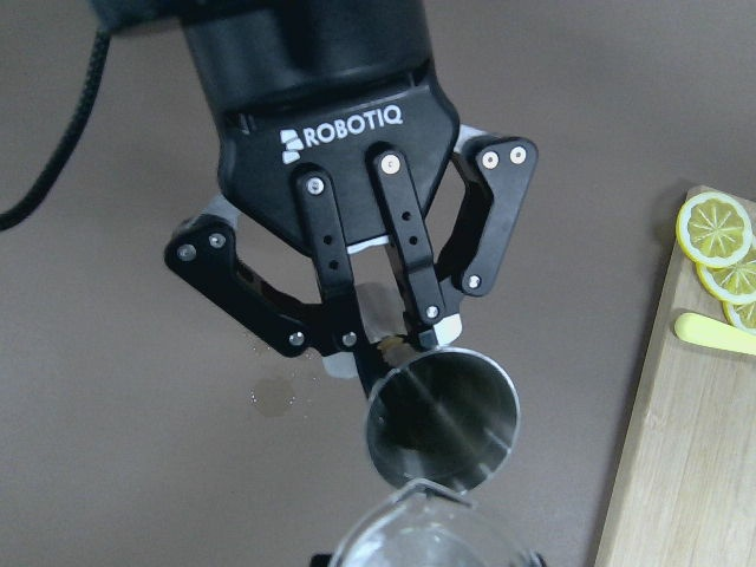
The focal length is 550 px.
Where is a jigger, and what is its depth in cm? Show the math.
Pixel: (443, 416)
Edges: (368, 411), (517, 427)
Apparent size = √((517 - 368)² + (427 - 411)²) = 150 px
Real size ≈ 4.6 cm
Distance from the camera = focal length · real size / apparent size = 550 · 4.6 / 150 = 16.9 cm
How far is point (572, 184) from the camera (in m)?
0.430
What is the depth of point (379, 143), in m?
0.176
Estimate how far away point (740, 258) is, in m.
0.409
